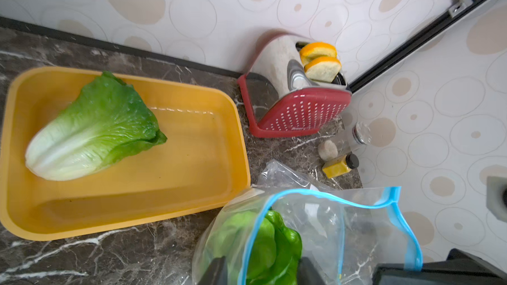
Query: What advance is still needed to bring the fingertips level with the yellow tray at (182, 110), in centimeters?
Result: Still 38.6 centimeters.
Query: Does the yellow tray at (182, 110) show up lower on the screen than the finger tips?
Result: No.
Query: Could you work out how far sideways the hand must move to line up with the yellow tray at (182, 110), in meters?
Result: Best guess: 0.185 meters left.
